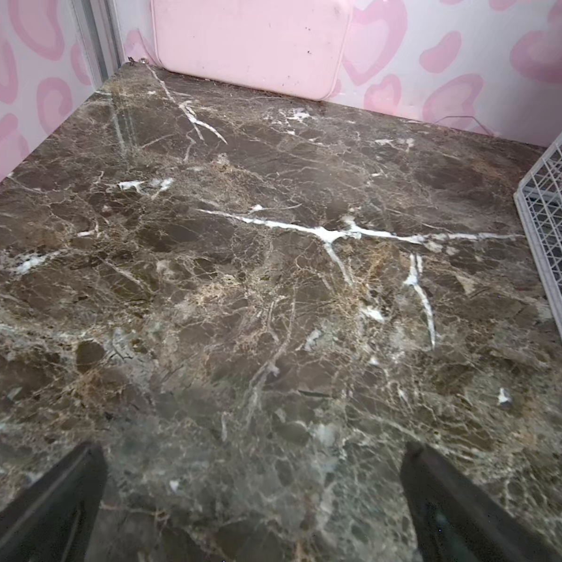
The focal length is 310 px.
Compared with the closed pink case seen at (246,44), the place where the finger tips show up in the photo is lower.
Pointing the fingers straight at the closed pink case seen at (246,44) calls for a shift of 0.7 cm to the left and 14.7 cm up.
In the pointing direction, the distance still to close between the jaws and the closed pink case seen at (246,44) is 34.2 cm.
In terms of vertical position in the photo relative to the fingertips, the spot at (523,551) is further down.
